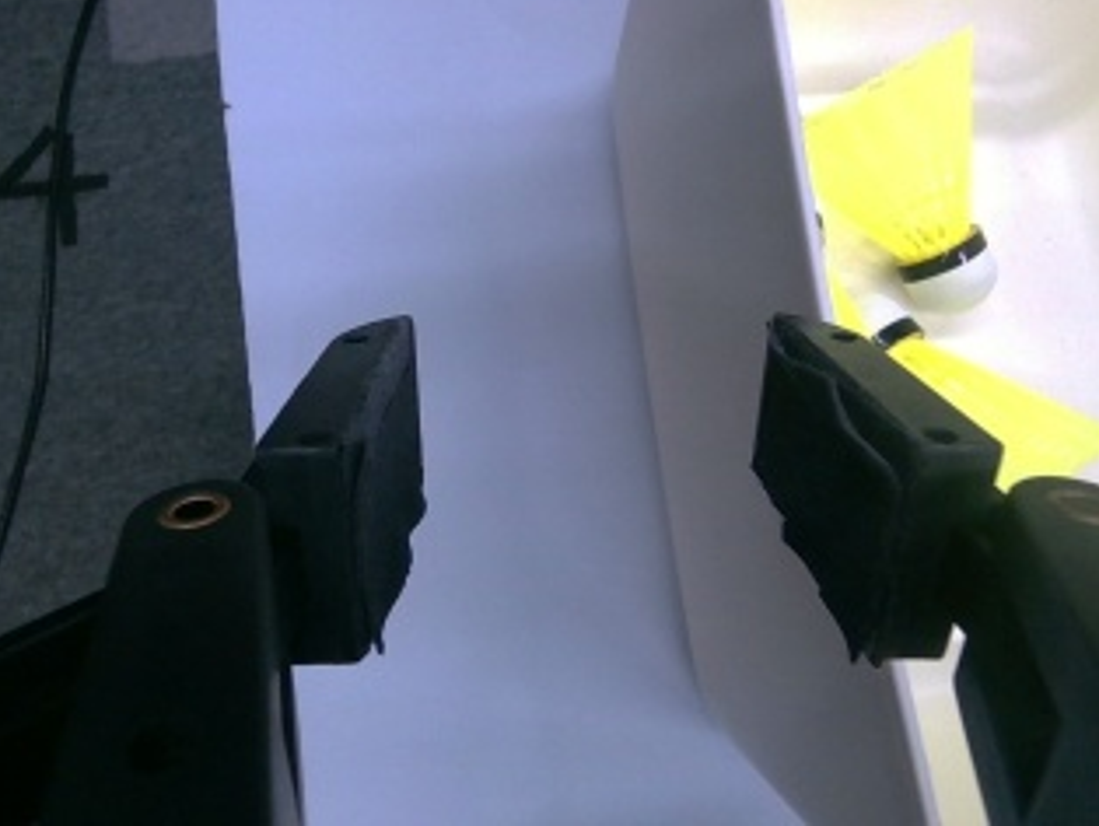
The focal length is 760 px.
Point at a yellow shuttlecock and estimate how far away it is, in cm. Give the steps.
Location: (890, 134)
Edges: (887, 76), (910, 299)
Apparent size = √((910 - 887)² + (299 - 76)²) = 224 px
Actual size ≈ 7.0 cm
Distance = focal length · actual size / apparent size = 760 · 7.0 / 224 = 23.8 cm
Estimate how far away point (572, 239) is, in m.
0.26
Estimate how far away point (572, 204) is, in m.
0.26
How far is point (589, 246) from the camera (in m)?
0.26
